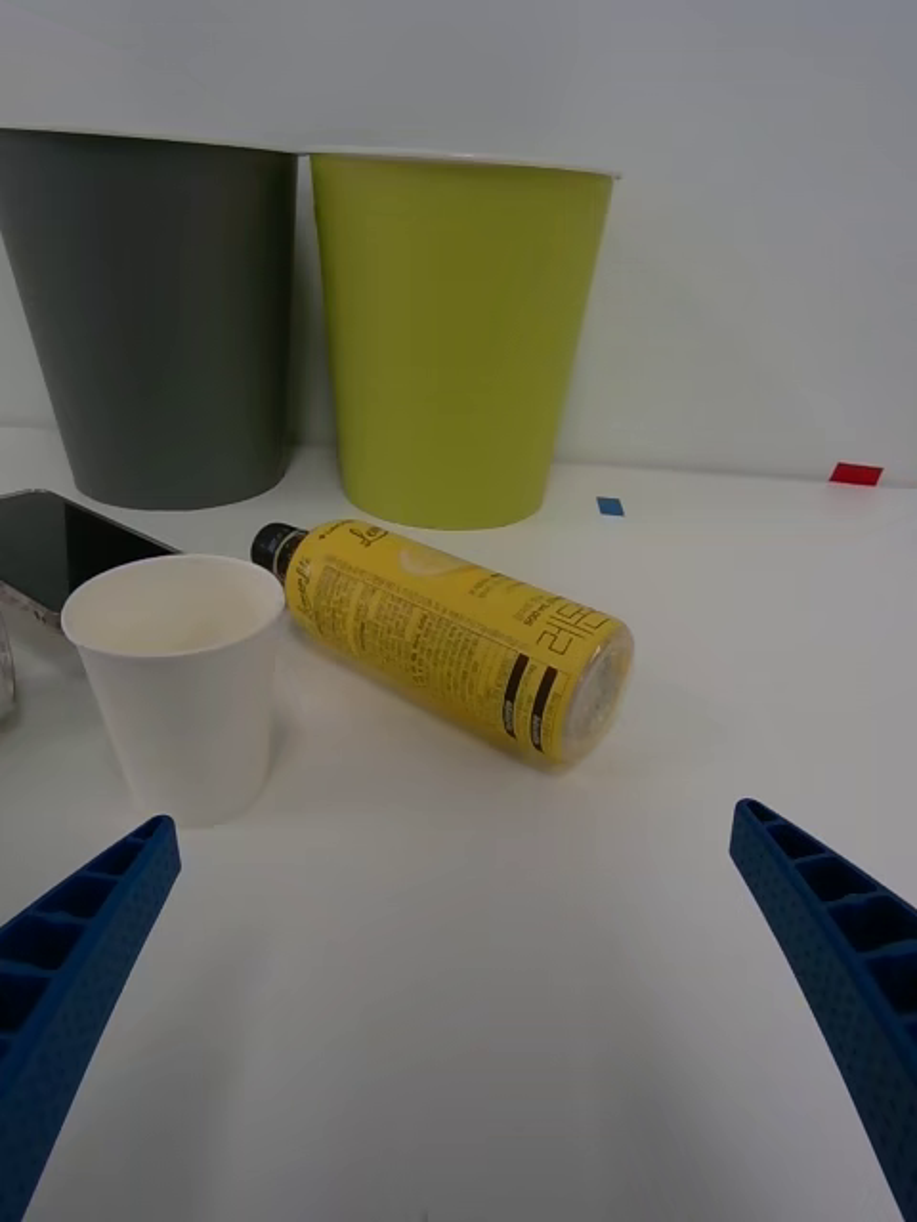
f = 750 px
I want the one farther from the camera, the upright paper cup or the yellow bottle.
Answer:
the yellow bottle
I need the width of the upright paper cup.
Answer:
6.3 centimetres
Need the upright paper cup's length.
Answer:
10.0 centimetres
